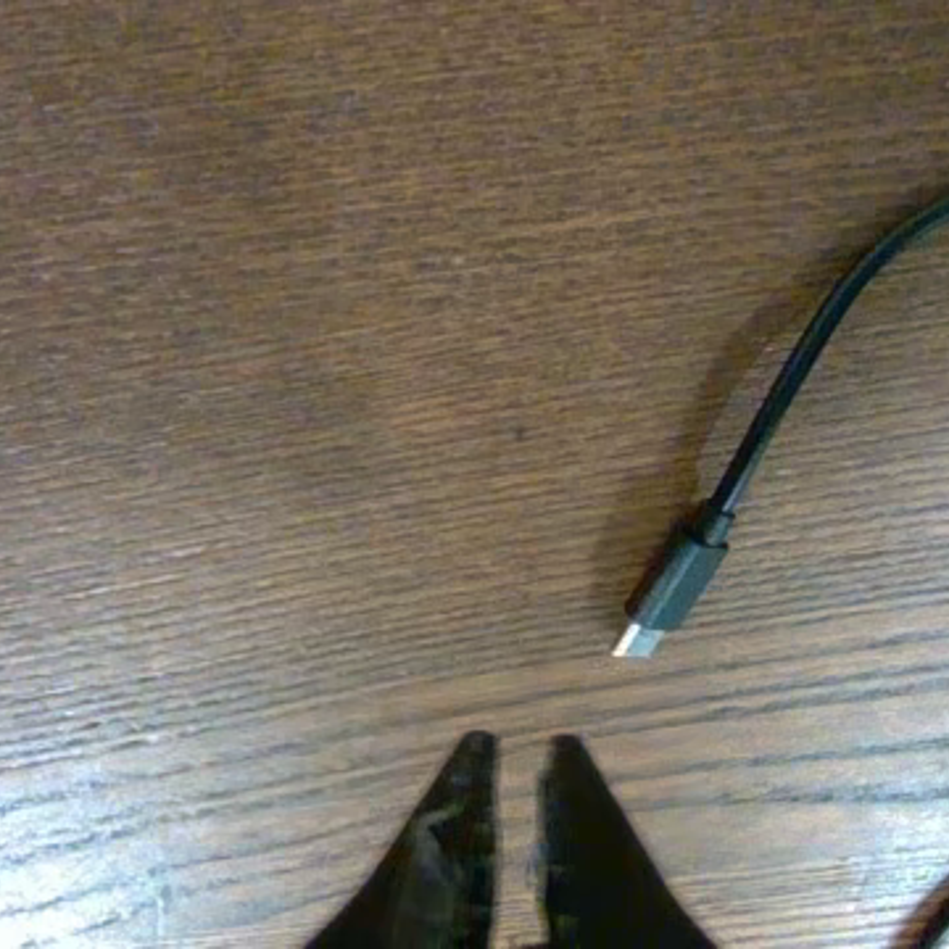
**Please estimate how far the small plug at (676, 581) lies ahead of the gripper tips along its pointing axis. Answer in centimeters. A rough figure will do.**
4 cm

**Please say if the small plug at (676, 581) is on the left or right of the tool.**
Right

